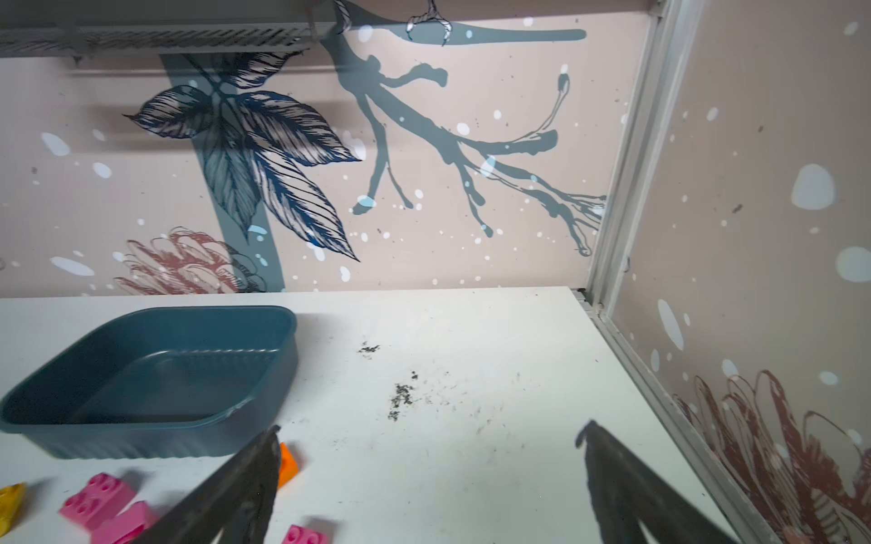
**are the fingers sitting to the right of the pink brick @ <125, 526>?
1. Yes 2. No**
1. Yes

**Does the hand show up to the right of the pink square lego @ <95, 505> in the frame?
1. Yes 2. No**
1. Yes

